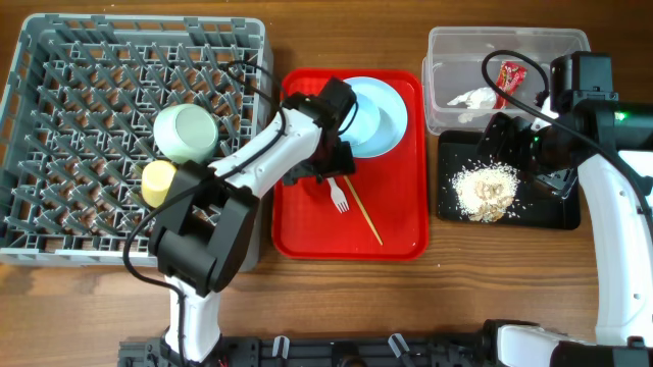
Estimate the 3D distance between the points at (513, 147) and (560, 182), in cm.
8.0
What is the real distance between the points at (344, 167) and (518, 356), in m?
0.389
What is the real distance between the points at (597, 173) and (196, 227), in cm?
41.2
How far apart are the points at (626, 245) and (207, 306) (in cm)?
45.9
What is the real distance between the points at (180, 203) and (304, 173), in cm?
34.1
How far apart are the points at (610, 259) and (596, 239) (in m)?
0.031
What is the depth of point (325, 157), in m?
0.757
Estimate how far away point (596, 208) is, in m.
0.457
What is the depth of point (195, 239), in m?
0.499
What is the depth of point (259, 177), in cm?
51.2
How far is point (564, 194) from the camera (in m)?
0.649
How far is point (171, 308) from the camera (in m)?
0.591
